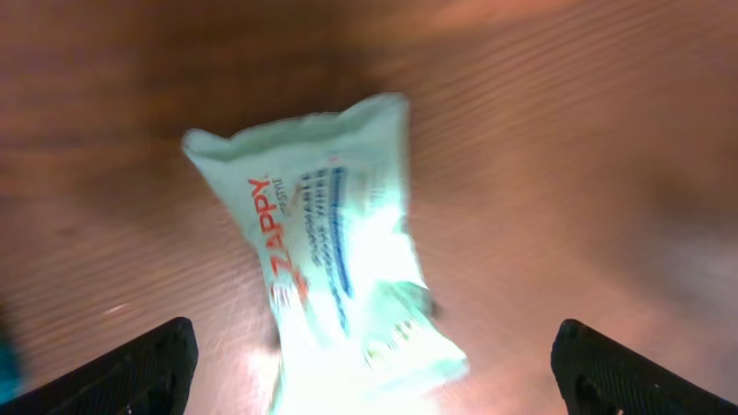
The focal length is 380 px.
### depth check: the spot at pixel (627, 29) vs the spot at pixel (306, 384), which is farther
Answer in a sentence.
I'd go with the spot at pixel (627, 29).

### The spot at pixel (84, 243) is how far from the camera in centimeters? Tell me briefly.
Maybe 14.6 centimetres.

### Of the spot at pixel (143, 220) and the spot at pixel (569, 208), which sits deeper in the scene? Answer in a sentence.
My answer is the spot at pixel (569, 208).

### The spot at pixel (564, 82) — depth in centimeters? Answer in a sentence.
The camera is 18.6 centimetres from the spot at pixel (564, 82).

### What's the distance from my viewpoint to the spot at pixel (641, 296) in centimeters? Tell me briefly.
Approximately 21.1 centimetres.

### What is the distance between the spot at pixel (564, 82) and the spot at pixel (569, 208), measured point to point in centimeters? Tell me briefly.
Looks like 6.4 centimetres.

